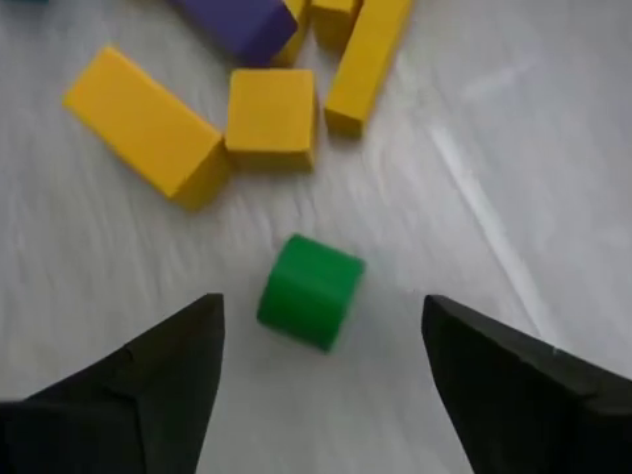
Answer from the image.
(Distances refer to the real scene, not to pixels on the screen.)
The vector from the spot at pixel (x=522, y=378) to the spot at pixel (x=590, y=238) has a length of 109 mm.
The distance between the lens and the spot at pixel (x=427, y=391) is 160 mm.
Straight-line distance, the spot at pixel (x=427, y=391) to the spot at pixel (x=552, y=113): 115 mm.
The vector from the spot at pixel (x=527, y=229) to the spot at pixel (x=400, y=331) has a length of 60 mm.
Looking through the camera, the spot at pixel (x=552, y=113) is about 166 mm away.
